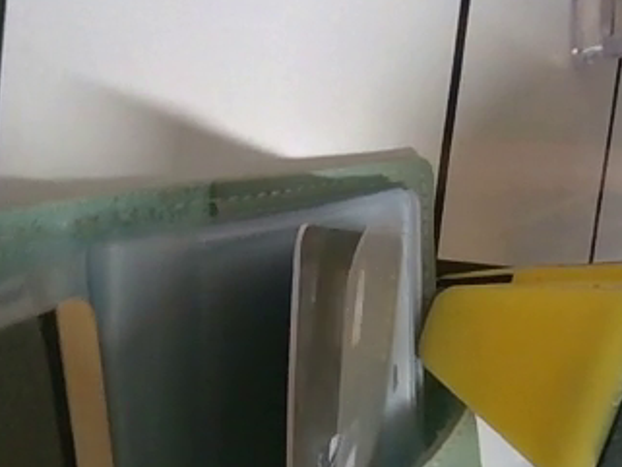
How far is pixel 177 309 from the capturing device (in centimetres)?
9.9

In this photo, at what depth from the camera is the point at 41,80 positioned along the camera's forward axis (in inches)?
3.36

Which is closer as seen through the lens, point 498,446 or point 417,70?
point 417,70

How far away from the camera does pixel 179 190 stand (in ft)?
0.33

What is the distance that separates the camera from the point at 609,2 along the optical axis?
209mm

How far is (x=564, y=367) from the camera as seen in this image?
120 mm

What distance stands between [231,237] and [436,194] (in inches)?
2.48

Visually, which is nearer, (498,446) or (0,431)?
(0,431)

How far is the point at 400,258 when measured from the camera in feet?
0.46

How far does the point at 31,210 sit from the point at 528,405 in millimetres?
83

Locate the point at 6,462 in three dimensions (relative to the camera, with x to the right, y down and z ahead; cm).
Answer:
(-3.3, 2.5, 7.9)

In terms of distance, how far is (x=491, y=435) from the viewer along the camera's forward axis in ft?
0.63

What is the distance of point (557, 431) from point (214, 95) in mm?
73

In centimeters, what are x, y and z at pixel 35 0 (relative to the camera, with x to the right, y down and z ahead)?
(-3.0, -2.5, 8.4)

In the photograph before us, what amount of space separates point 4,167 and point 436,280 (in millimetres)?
99

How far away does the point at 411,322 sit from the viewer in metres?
0.14

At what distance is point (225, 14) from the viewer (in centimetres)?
10.7

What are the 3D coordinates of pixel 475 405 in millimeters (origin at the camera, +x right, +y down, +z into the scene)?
(28, 30, 130)

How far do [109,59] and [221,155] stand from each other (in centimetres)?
2.2

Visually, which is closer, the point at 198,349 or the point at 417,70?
the point at 198,349

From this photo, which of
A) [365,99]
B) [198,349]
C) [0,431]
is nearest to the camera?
[0,431]

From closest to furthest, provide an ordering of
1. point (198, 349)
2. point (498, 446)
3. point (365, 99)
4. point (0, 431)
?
point (0, 431), point (198, 349), point (365, 99), point (498, 446)
